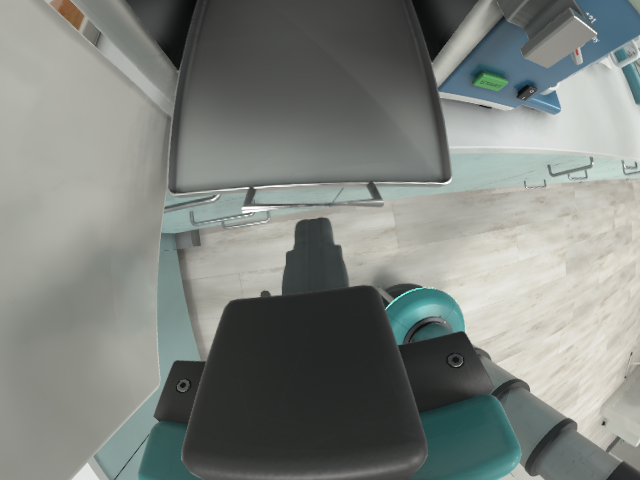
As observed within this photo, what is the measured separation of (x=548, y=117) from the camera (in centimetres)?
29.8

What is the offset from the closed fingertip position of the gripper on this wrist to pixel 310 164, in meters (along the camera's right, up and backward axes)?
(-0.003, 0.048, -0.017)

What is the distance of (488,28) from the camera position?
13.3 centimetres

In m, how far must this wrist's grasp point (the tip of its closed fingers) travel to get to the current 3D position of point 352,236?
1.031

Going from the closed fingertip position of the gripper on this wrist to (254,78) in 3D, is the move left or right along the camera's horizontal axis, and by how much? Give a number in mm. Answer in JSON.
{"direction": "left", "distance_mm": 49}

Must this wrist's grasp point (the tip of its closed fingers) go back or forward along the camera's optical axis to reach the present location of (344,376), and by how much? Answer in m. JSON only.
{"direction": "back", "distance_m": 0.136}

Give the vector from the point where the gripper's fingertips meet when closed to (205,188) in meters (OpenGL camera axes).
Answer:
(-0.080, 0.032, -0.013)

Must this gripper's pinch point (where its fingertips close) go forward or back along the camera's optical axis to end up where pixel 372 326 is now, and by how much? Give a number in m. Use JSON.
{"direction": "back", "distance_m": 0.128}

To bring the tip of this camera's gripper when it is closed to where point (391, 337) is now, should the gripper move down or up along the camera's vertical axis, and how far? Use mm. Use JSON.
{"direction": "down", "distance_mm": 21}

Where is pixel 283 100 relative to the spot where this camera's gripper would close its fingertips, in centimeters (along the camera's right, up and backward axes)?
(-2.4, 10.1, -1.5)

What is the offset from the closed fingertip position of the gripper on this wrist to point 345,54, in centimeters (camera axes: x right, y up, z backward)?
(2.5, 14.9, -1.7)

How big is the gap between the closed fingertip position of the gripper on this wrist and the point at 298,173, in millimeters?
46

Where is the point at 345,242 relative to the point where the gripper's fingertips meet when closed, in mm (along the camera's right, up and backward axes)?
(118, -17, -1019)

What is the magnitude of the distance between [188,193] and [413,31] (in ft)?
0.801

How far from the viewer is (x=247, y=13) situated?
181 mm

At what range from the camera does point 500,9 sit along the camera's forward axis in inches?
4.27

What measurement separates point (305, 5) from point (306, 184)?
18.6cm

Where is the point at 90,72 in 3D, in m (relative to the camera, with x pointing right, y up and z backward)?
(-0.127, 0.093, -0.087)

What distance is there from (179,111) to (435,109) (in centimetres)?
20.6

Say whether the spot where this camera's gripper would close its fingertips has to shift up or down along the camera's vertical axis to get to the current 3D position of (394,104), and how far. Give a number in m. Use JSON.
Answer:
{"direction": "up", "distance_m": 0.102}
